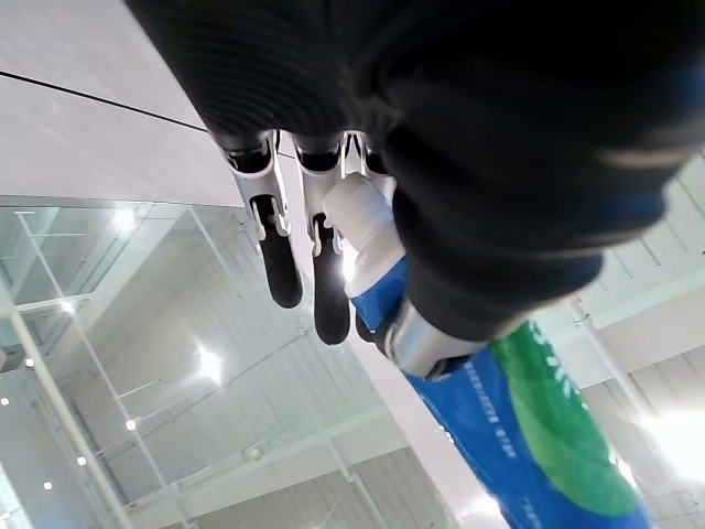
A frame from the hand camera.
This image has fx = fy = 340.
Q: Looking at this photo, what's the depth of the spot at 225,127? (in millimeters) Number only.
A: 91
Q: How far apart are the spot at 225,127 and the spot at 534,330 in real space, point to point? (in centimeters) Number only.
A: 10.2
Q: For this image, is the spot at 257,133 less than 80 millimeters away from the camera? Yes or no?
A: no
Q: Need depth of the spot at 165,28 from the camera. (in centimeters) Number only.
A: 6.1
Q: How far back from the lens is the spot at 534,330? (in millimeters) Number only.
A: 101
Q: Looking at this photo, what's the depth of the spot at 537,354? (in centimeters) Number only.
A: 9.9
